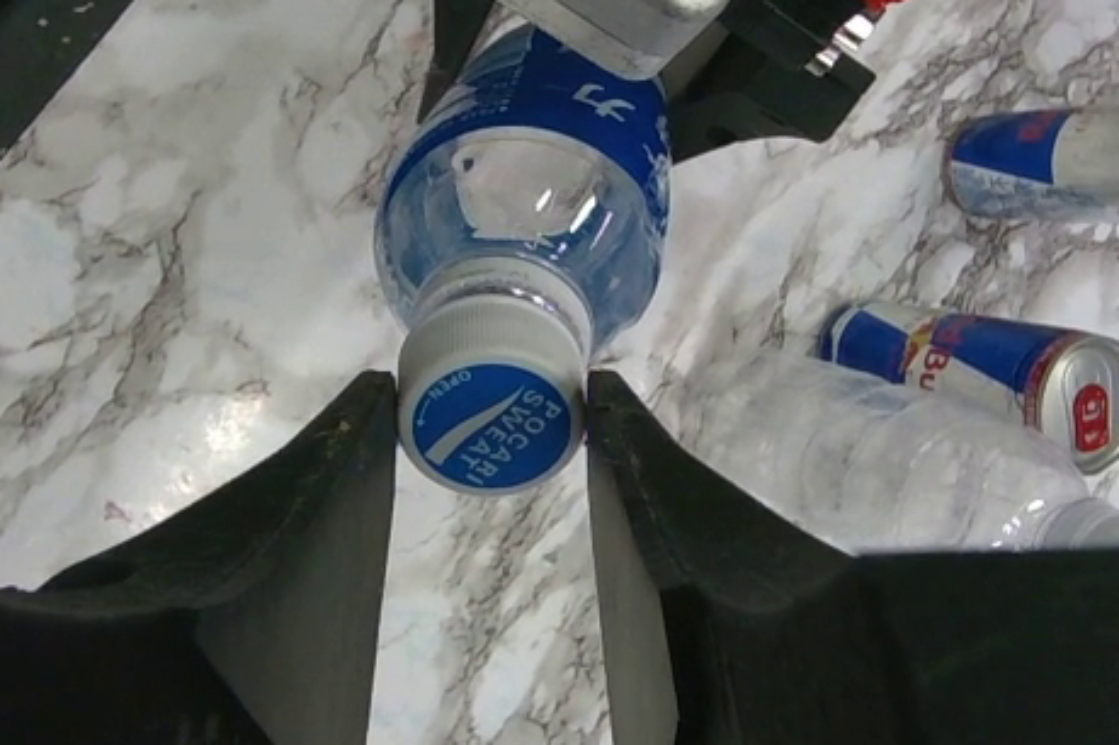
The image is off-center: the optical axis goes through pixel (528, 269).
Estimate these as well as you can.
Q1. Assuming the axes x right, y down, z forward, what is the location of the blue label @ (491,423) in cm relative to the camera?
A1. (-0.6, 2.4, 14.7)

